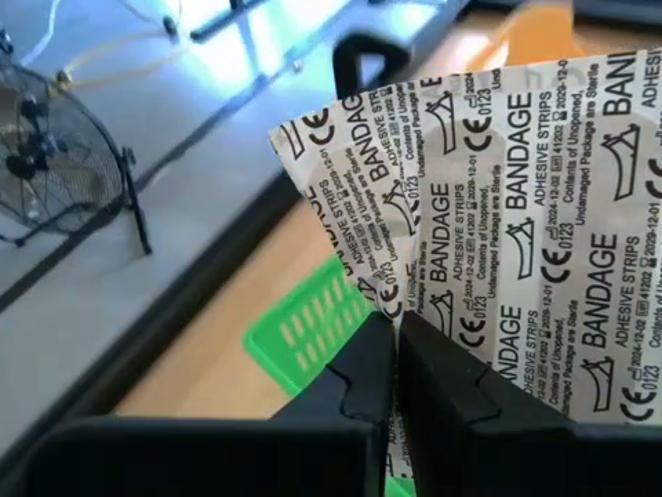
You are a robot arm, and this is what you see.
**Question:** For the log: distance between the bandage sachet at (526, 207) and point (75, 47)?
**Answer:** Approx. 323.5cm.

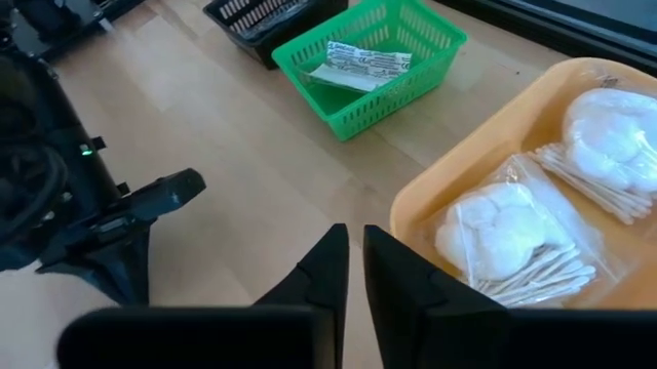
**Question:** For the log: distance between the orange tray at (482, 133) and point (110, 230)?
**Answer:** Approx. 27.3cm.

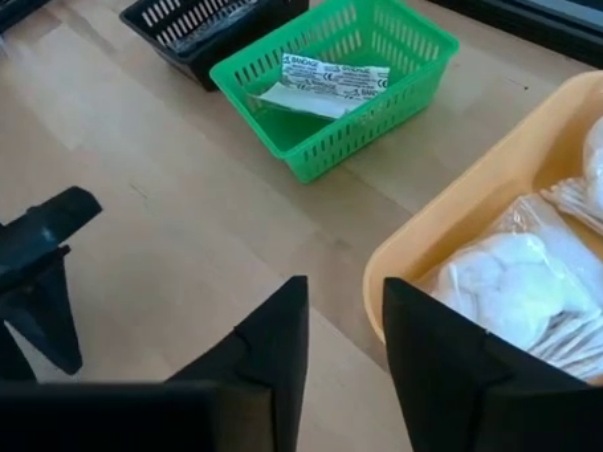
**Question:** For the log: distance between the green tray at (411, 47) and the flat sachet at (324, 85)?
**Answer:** Approx. 7.5cm.

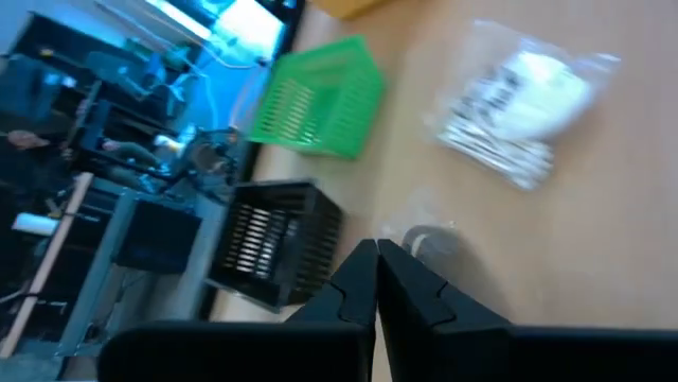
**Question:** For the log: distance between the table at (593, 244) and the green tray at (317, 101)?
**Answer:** Approx. 33.6cm.

